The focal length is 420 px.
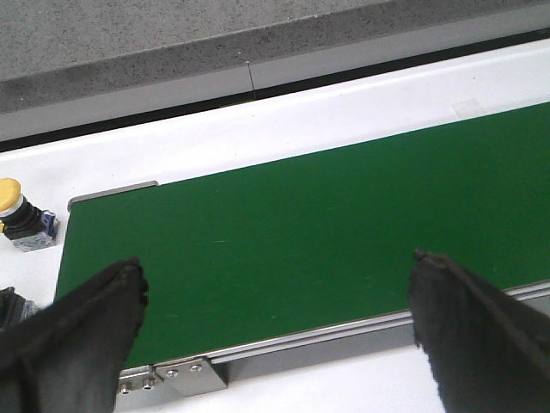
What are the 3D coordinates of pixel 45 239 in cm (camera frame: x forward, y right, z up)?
(41.1, -22.2, -5.0)

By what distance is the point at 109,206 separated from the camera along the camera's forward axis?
0.355 metres

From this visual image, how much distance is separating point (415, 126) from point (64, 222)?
38.3 centimetres

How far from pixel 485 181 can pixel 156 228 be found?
0.256 m

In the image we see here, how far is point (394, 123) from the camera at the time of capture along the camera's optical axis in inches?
18.24

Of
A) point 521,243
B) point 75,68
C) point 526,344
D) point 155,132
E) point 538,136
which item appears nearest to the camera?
point 526,344

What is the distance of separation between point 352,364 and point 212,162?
0.251 meters

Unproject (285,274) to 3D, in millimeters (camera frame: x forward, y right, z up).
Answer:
(295, 7, -61)

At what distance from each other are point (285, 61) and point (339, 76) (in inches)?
3.00

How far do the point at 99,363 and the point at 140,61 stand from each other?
419 mm

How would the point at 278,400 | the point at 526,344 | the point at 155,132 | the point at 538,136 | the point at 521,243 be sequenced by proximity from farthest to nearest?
the point at 155,132
the point at 538,136
the point at 278,400
the point at 521,243
the point at 526,344

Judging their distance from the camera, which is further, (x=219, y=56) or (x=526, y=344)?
(x=219, y=56)

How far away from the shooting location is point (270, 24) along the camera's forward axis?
1.460ft

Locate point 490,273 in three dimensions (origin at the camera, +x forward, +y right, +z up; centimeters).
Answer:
(27.5, 13.9, -5.5)

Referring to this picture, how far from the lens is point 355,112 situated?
48.3 centimetres

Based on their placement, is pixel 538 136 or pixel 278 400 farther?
pixel 538 136

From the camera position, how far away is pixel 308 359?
0.324 metres

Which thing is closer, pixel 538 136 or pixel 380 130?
pixel 538 136

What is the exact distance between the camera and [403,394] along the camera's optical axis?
0.983ft

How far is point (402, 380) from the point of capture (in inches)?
12.02

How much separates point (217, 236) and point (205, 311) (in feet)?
0.194

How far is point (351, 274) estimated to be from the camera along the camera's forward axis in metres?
0.288

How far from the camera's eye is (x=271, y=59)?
0.480 metres
